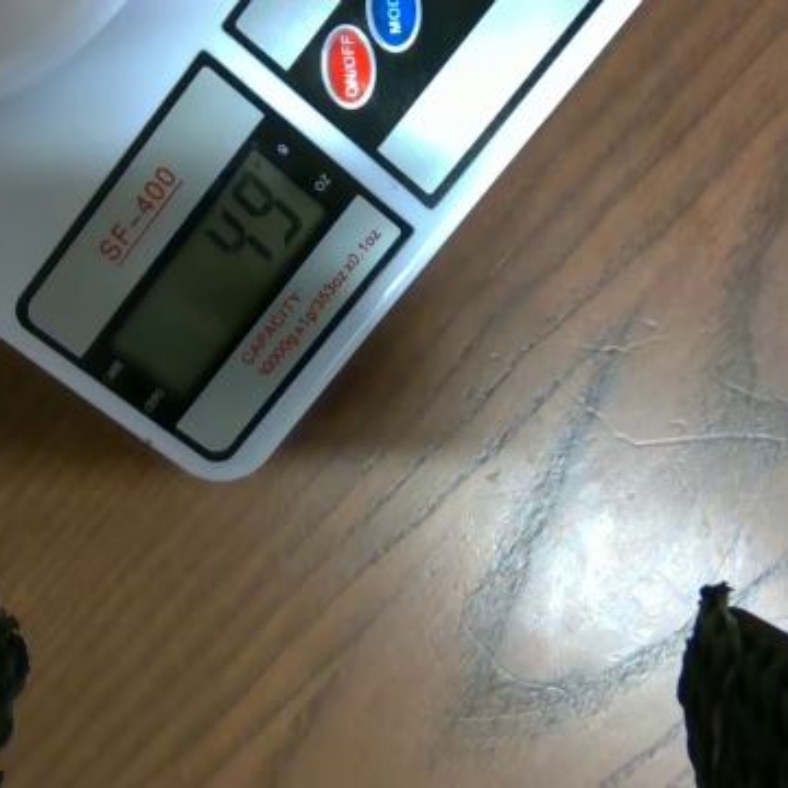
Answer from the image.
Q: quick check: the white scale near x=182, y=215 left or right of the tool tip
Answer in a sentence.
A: Relative to the end effector, the white scale near x=182, y=215 falls on the left.
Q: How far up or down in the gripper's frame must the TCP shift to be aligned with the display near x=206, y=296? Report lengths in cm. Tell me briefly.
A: It's 2.4 centimetres up in the gripper's frame.
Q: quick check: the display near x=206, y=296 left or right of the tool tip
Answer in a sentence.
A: Relative to the end effector, the display near x=206, y=296 falls on the left.
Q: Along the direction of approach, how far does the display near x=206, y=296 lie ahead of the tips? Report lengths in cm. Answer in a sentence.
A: In the gripper's forward direction, the gap from the tips to the display near x=206, y=296 measures 7.6 centimetres.
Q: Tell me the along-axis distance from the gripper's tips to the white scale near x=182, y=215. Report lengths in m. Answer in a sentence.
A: In the pointing direction, the distance still to close between the jaws and the white scale near x=182, y=215 is 0.079 metres.
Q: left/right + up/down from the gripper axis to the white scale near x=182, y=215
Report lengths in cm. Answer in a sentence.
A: It's 3.6 centimetres left and 4.0 centimetres up in the gripper's frame.
